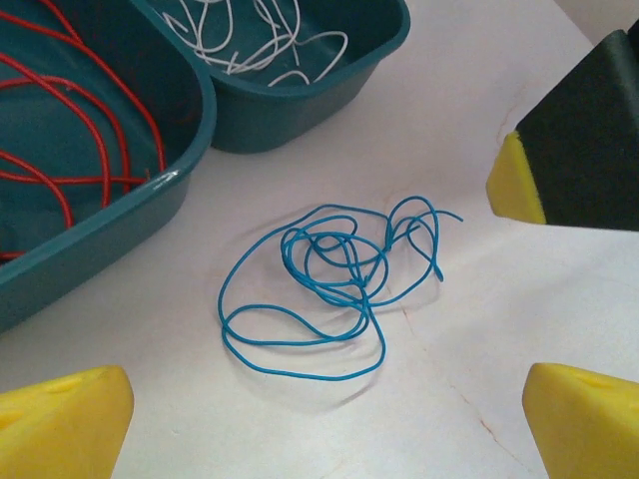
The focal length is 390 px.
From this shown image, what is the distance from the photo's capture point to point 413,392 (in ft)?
0.681

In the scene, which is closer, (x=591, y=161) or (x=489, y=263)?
(x=591, y=161)

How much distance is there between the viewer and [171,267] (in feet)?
0.636

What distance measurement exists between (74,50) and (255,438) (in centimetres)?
22.7

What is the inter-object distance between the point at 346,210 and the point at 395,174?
0.173 ft

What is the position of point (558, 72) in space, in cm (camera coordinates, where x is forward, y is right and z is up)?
(42.1, 25.8, 18.1)

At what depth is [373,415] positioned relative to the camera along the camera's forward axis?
19.5 centimetres

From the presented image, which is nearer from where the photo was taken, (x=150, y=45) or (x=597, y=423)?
(x=597, y=423)

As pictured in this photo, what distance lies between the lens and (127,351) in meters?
0.172

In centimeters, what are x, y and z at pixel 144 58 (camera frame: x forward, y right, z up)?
(18.3, -8.3, 8.5)

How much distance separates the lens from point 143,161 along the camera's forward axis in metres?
0.207

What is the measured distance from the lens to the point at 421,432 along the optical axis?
20.0 cm

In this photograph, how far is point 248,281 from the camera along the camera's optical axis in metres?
0.204

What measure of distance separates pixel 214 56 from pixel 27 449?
25.0cm

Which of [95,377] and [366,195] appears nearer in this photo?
[95,377]

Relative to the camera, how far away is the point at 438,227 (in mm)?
259

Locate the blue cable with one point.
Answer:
(329, 284)

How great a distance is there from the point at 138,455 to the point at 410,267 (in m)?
0.170
